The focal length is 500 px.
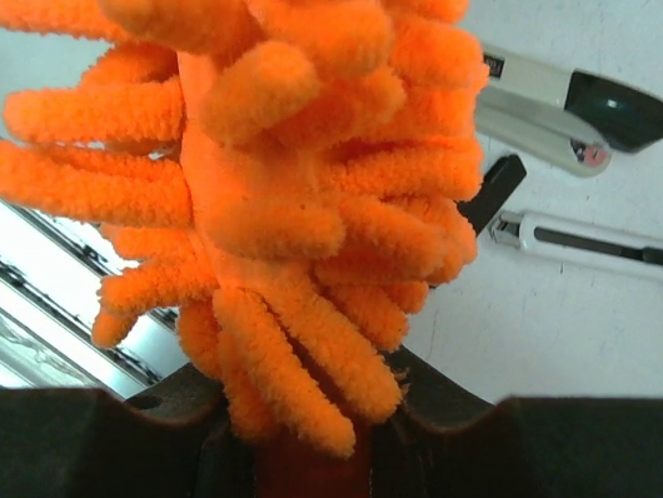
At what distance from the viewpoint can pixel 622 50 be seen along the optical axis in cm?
35.3

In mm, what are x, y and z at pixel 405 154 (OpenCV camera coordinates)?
(12, -15, 78)

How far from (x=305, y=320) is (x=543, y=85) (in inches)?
10.04

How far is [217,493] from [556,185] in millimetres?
322

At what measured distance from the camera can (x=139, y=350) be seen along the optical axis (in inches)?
9.94

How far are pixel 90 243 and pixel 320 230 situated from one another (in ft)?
0.720

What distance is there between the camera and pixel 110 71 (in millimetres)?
75

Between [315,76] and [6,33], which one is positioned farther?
[6,33]

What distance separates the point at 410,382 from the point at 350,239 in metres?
0.028

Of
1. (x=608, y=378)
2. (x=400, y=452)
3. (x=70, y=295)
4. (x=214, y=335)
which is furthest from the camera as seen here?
(x=608, y=378)

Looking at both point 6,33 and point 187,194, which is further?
point 6,33

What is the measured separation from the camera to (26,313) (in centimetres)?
24.0

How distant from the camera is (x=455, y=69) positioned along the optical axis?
74 millimetres

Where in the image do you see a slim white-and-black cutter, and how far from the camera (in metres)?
(598,247), 0.320 metres

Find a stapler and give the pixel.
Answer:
[548,108]

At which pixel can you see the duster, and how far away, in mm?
(287, 192), 73 mm

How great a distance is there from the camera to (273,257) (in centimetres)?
7.3

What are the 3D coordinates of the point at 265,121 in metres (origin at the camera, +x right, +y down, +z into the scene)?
(-0.009, -0.017, 0.065)

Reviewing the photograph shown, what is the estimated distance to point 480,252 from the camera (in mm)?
309

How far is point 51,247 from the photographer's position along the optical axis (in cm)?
24.6
